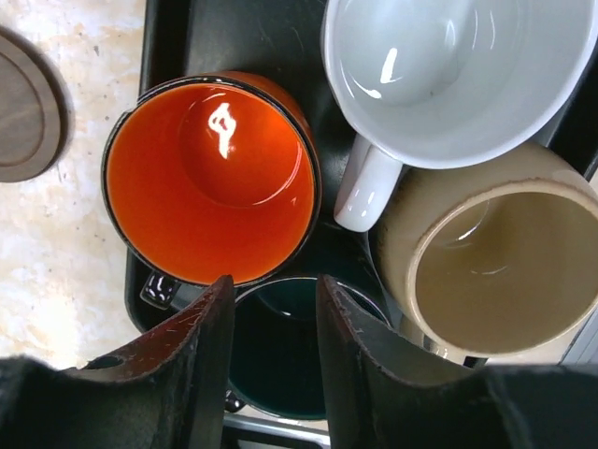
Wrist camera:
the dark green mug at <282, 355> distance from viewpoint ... 23 cm
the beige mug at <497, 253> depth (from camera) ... 22 cm
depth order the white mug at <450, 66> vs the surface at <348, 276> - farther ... the white mug at <450, 66>
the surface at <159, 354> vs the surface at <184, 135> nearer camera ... the surface at <159, 354>
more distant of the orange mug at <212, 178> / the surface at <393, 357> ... the orange mug at <212, 178>
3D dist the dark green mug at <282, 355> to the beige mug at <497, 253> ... 13 cm
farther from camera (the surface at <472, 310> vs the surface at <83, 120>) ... the surface at <83, 120>
